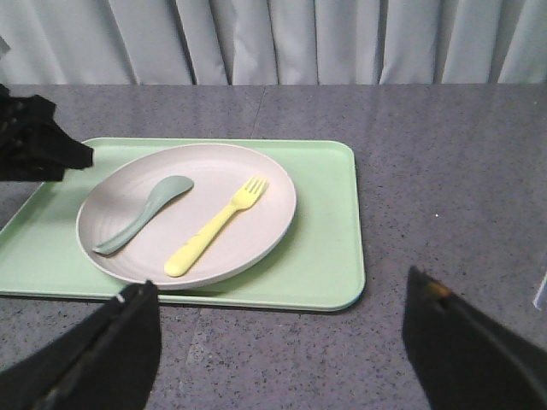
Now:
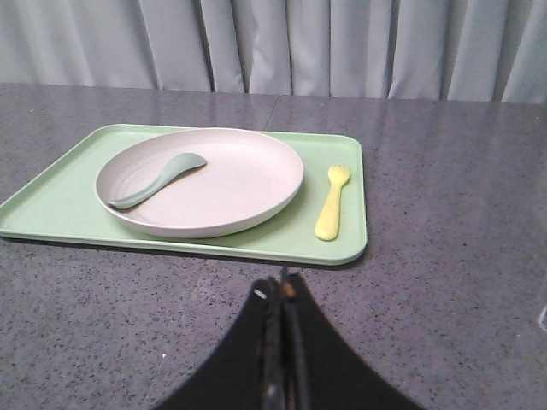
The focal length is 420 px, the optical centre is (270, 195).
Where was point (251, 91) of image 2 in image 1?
[235, 83]
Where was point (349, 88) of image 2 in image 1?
[338, 74]
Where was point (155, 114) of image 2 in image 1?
[135, 118]
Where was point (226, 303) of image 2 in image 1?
[224, 364]
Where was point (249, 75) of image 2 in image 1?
[231, 65]
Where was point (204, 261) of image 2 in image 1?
[198, 311]
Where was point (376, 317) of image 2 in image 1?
[377, 372]
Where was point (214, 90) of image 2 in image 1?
[195, 83]
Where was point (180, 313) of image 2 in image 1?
[178, 380]
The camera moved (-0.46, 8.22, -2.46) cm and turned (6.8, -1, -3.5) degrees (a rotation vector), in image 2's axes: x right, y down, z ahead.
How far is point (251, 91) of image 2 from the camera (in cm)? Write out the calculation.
Same point in image 1: (235, 83)
Lens distortion: small
Corrected for the turn = (235, 83) rotated by (-6.8, 1, 3.5) degrees = (248, 133)
Parallax in y = 133 - 91 = 42 px
Pixels from centre = 133 - 195 = -62 px
Depth = (focal length · move down - pixels from centre · move ahead) / parallax = (420 · 8.22 - (-62) · (-2.46)) / 42 = (3452.4 - 152.52) / 42 = 3299.88 / 42 = 78.6 cm
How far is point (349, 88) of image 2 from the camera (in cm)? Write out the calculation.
Same point in image 1: (338, 74)
Lens distortion: small
Corrected for the turn = (338, 74) rotated by (-6.8, 1, 3.5) degrees = (349, 131)
Parallax in y = 131 - 88 = 43 px
Pixels from centre = 131 - 195 = -64 px
Depth = (focal length · move down - pixels from centre · move ahead) / parallax = (420 · 8.22 - (-64) · (-2.46)) / 43 = (3452.4 - 157.44) / 43 = 3294.96 / 43 = 76.6 cm
